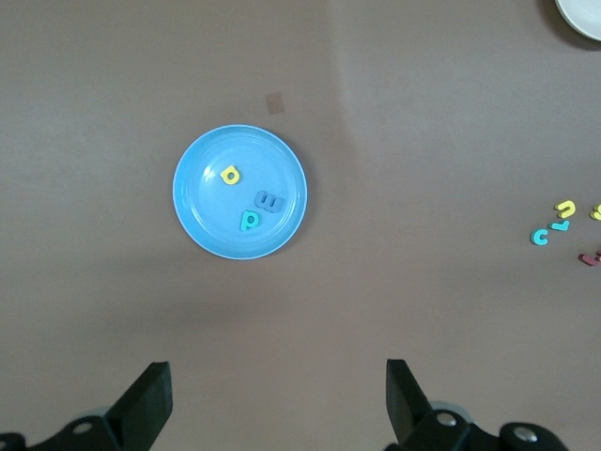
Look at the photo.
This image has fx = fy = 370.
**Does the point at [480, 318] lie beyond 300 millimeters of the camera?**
yes

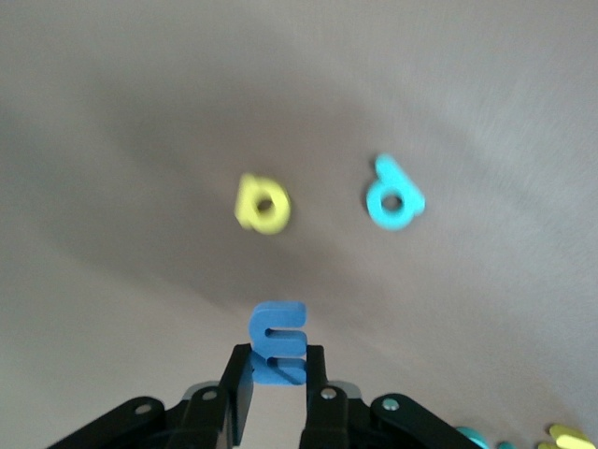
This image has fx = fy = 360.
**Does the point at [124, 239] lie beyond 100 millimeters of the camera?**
yes

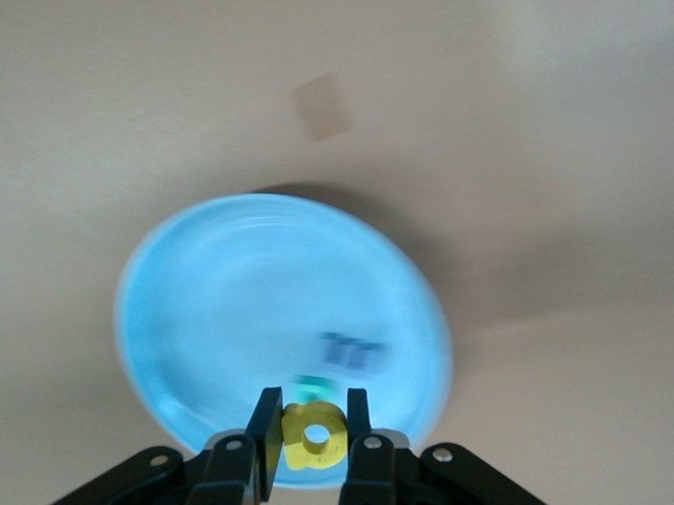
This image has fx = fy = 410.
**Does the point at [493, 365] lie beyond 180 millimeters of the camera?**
yes

